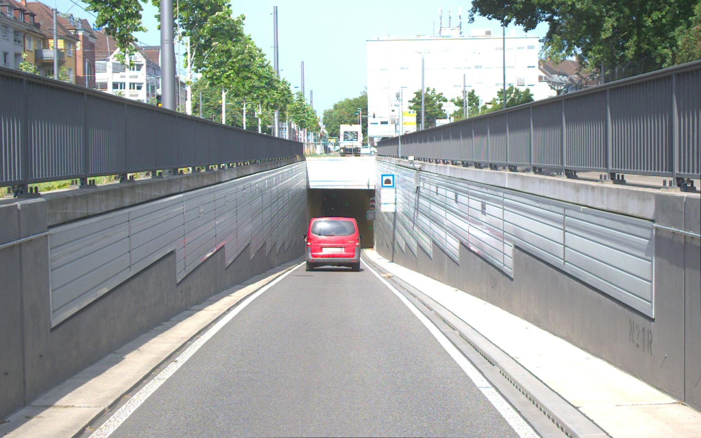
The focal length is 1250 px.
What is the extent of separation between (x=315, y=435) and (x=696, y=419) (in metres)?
2.74

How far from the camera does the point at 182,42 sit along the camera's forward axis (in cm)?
2995

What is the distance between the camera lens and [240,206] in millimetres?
27115

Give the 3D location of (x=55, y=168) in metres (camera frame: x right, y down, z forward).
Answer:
(-2.56, -0.40, 10.94)

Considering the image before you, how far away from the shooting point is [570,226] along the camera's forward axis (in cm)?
1434

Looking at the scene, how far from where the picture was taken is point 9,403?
336 inches

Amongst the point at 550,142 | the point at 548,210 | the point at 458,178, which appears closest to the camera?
the point at 548,210

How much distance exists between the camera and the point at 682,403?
9.58 metres

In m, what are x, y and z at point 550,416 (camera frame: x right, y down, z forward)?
(1.53, 1.52, 9.47)

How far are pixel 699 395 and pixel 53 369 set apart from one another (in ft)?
16.1

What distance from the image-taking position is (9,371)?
27.8 feet

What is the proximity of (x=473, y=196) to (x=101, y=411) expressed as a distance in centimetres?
1693

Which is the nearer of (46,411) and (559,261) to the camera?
(46,411)

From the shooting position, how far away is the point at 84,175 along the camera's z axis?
12.2 m

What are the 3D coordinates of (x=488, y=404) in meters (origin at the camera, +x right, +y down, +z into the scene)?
(1.12, 1.51, 9.98)

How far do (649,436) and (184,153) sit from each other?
1240 centimetres

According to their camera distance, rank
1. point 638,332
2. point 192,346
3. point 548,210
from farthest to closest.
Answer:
point 548,210, point 192,346, point 638,332

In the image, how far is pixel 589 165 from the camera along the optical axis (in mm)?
14332

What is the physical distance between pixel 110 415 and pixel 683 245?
14.6 feet

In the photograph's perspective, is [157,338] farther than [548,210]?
No

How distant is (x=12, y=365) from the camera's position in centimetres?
857

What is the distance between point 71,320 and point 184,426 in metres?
2.16
